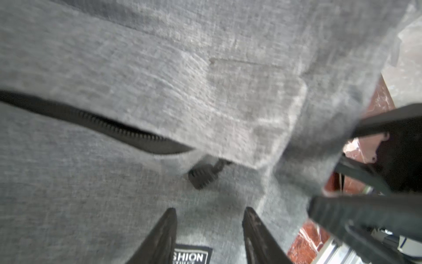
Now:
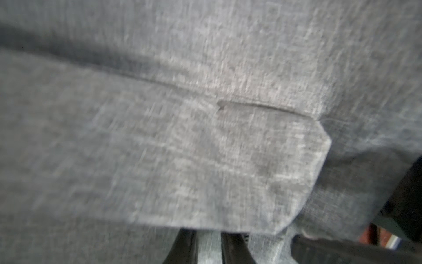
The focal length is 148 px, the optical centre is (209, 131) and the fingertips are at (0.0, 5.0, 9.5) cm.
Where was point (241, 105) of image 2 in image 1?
[230, 61]
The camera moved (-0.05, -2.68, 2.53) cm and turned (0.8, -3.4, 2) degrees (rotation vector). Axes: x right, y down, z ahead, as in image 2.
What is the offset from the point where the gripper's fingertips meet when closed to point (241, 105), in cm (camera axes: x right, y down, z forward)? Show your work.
Match in image 1: (230, 61)
Lens distortion: small, but non-square pixels can throw off triangulation
Estimated depth ≈ 7.7 cm
Right of the camera ≈ 1.7 cm
Down from the camera ≈ -1.2 cm
From the fingertips = (right, down, depth) - fingertips = (1.7, -1.2, 7.7) - (0.0, 5.0, 9.5) = (1.7, -6.2, -1.8) cm
Between the fingers? no
